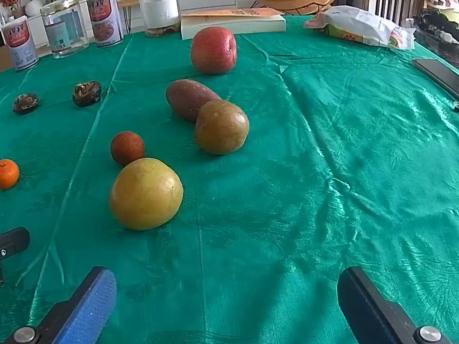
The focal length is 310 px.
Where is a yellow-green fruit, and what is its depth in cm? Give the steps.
Position in the image: (146, 192)
Endpoints: (119, 221), (171, 169)
Span in the image = √((171 − 119)² + (221 − 169)²) = 74 px
Physical span ≈ 5.1 cm
Distance = focal length × physical span ÷ span in the image = 310 × 5.1 ÷ 74 = 21.4 cm
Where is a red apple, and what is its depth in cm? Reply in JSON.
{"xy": [213, 53], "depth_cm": 36.6}
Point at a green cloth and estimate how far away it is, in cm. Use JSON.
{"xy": [357, 164], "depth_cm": 25.6}
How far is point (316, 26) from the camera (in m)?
0.51
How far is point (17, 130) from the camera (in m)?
0.35
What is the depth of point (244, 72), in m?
0.40
